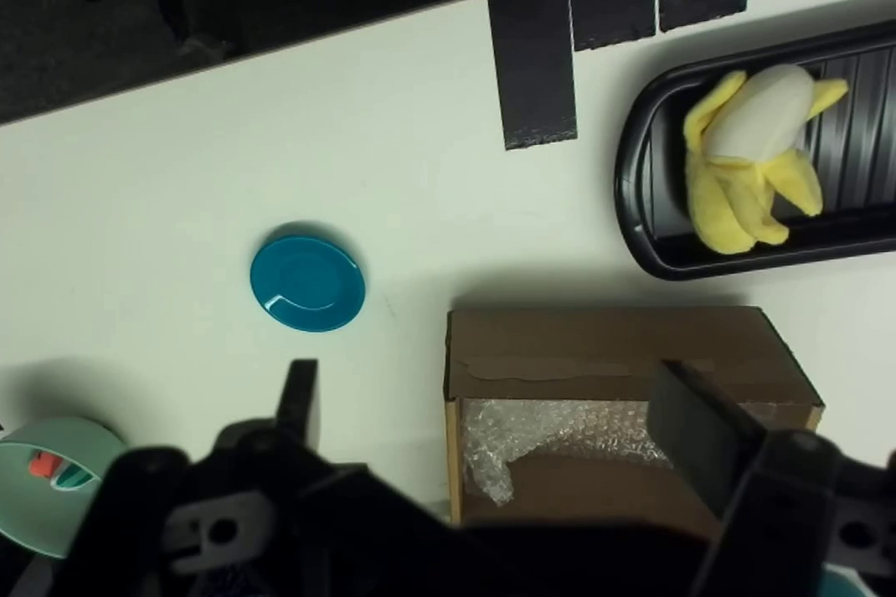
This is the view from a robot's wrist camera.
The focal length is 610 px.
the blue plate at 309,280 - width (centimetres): 10.0
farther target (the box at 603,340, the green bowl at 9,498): green bowl
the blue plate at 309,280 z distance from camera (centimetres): 52.2
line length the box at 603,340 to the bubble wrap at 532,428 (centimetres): 9.4
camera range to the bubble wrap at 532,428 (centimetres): 49.7
